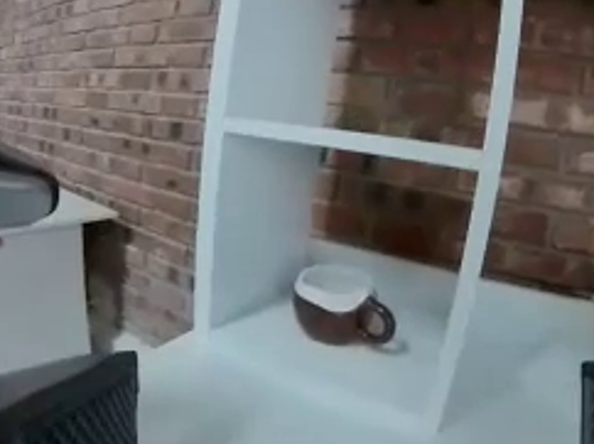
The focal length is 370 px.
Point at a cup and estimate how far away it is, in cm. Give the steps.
Location: (337, 302)
Edges: (293, 305), (384, 305)
Apparent span = 384 − 293 = 91 px
Real span ≈ 10.2 cm
Distance = focal length × real span / apparent span = 370 × 10.2 / 91 = 41.5 cm
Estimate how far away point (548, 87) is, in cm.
51.9
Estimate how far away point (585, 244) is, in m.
0.515
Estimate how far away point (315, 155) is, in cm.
55.2
